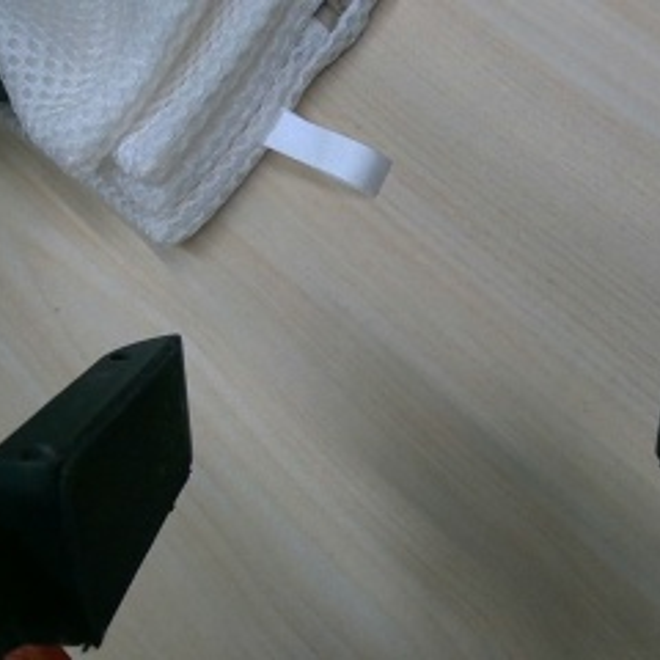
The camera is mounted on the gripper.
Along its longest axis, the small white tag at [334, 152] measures thirty-one millimetres.
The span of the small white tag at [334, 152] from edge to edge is eleven millimetres.
